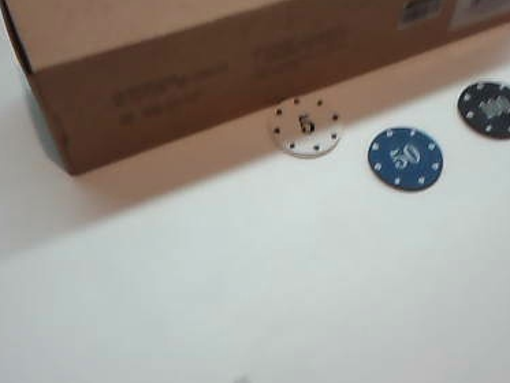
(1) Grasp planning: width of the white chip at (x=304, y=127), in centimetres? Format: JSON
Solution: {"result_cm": 3.7}
